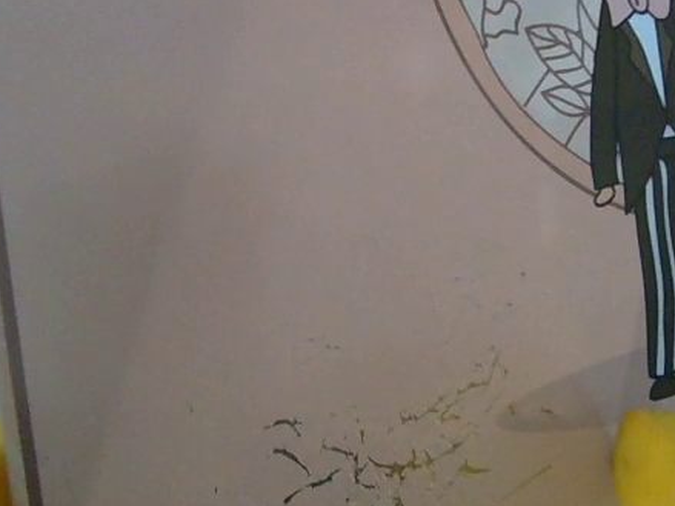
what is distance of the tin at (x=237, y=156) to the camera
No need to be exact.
about 0.08 metres
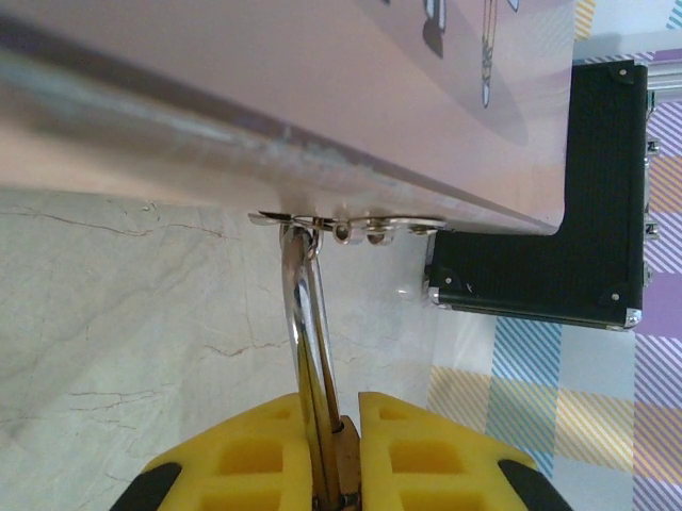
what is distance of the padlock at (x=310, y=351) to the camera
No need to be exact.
about 0.07 metres
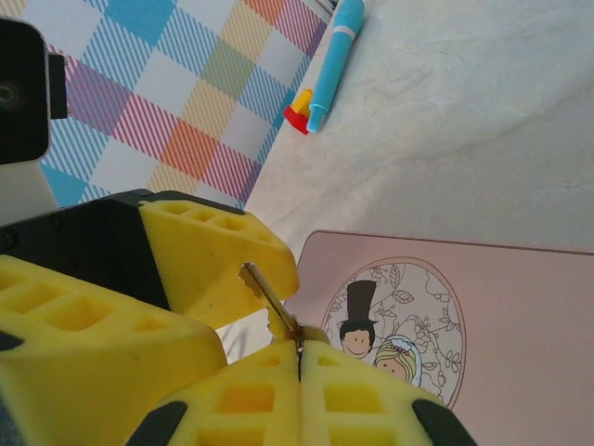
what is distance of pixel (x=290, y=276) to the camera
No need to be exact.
about 0.12 metres
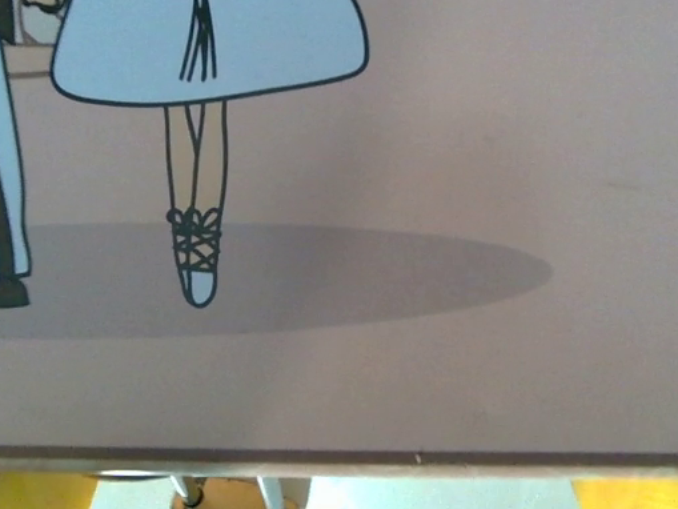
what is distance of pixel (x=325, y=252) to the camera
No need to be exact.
about 0.06 metres
